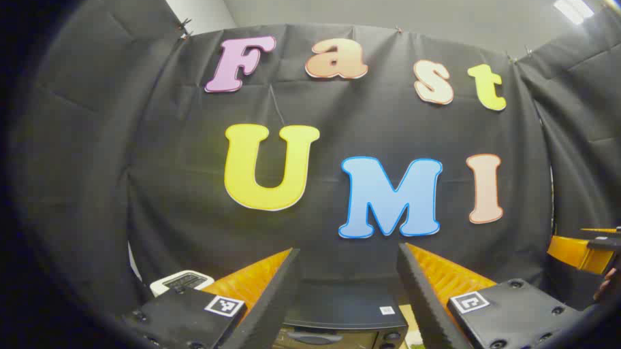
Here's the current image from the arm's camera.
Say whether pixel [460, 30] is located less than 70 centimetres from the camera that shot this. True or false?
false
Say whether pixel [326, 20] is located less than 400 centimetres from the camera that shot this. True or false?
true
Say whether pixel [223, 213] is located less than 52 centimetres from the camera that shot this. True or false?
false
